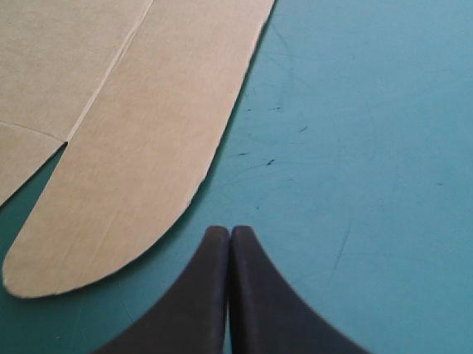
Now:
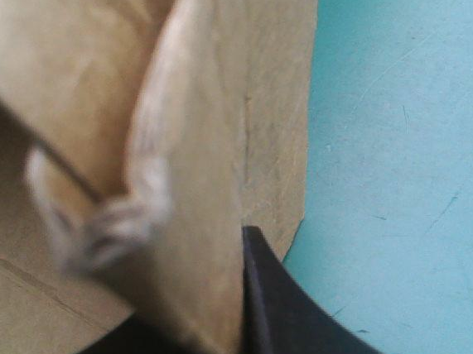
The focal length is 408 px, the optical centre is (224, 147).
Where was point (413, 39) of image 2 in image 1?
out of view
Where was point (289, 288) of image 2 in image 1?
on the gripper
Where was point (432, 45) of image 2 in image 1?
out of view
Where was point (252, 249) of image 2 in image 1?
on the gripper
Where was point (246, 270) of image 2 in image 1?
on the gripper
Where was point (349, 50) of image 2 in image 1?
out of view
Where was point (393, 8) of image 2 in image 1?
out of view
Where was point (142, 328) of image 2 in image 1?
on the gripper
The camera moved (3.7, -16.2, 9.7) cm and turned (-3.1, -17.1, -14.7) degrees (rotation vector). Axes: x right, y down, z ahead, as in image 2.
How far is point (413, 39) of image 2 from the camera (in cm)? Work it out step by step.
In image 1: out of view, so can't triangulate
Depth by eye ≈ 26.0 cm
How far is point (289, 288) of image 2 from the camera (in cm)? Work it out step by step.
In image 1: it moves with the camera, so can't triangulate
Depth by eye ≈ 8.5 cm
